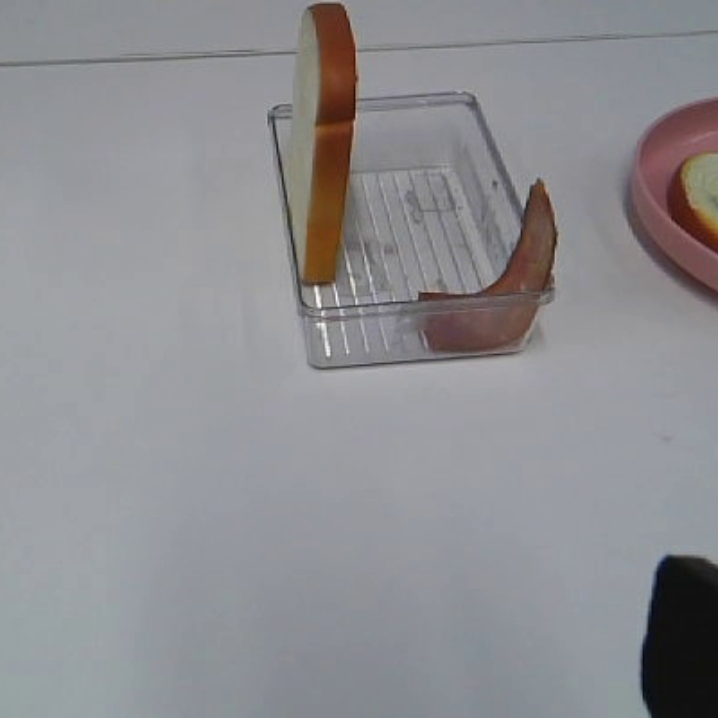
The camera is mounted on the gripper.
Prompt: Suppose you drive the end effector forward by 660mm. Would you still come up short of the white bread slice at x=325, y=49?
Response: no

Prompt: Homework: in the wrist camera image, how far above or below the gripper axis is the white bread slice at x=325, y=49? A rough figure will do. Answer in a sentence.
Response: The white bread slice at x=325, y=49 is 75mm up.

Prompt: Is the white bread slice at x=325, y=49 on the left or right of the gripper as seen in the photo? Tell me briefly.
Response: My answer: right.

